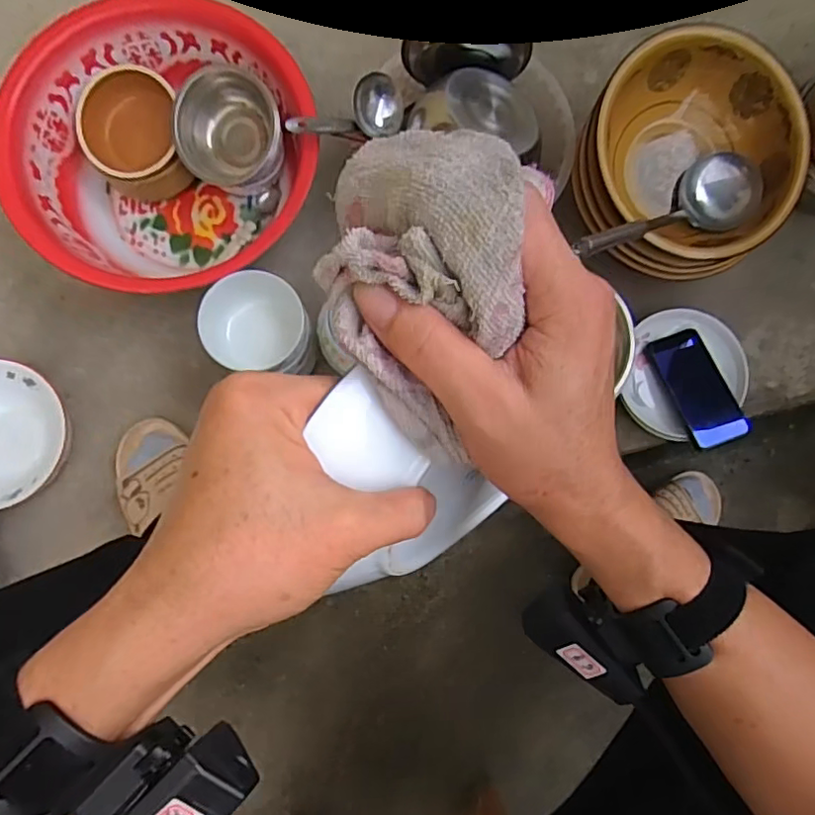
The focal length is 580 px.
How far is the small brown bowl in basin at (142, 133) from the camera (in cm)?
74.5
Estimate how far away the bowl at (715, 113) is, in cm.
68.2
